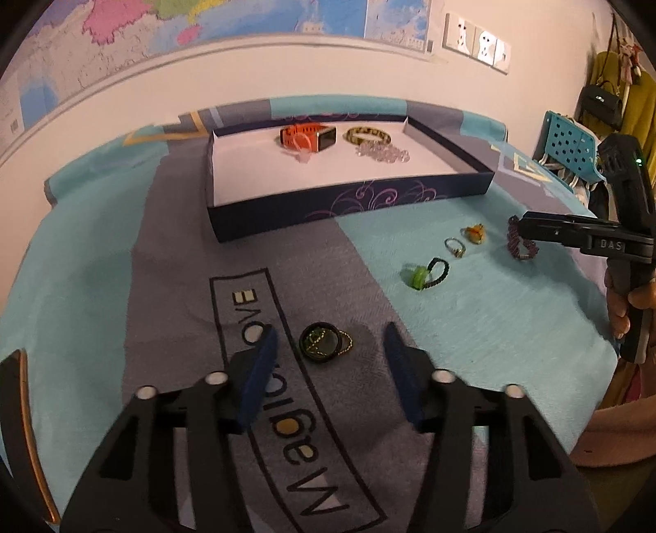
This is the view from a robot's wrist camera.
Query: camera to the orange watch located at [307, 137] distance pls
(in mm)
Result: Approx. 256mm.
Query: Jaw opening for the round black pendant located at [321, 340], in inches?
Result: Approx. 1.0in.
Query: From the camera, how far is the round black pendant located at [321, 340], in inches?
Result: Approx. 5.0in.
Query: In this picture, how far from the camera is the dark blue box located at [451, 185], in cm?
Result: Approx. 22.1cm.
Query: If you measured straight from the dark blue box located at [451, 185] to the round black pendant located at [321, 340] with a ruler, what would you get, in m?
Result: Approx. 0.197m.
